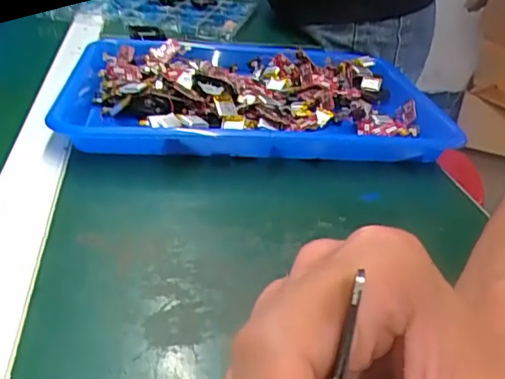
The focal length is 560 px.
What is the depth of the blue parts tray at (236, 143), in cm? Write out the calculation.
Edges: (45, 124), (466, 135)
True size ≈ 40.7 cm
Apparent size = √((466 - 45)² + (135 - 124)²) = 421 px
Distance = focal length · true size / apparent size = 560 · 40.7 / 421 = 54.1 cm
